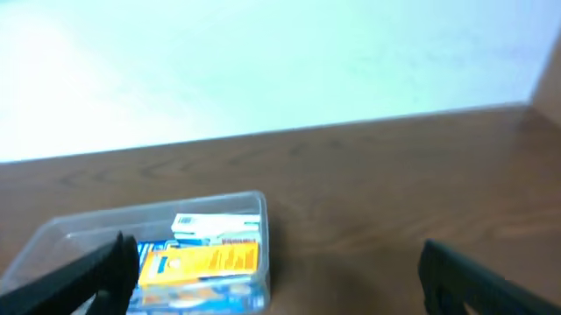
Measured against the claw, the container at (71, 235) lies left.
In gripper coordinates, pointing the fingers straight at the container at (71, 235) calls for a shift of 30.2cm to the left and 20.4cm down.
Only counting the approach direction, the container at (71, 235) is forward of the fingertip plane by 25.0cm.
